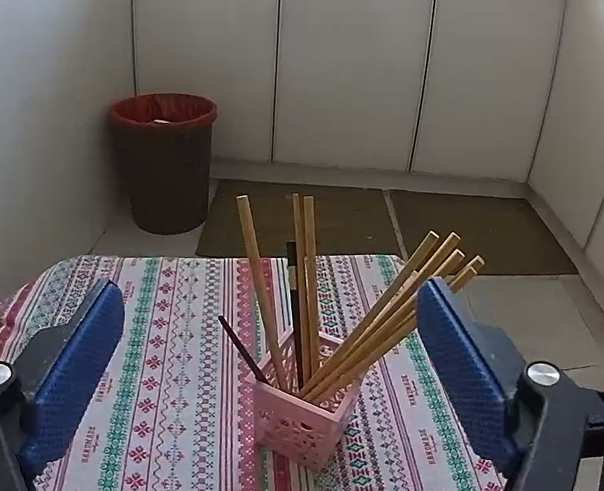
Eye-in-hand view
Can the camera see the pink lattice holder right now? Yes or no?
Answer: yes
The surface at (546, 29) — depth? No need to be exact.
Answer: approximately 101 cm
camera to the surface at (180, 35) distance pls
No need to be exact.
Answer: approximately 107 cm
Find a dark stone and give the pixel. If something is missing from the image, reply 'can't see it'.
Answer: can't see it
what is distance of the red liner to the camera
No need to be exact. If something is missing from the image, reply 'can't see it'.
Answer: approximately 112 cm
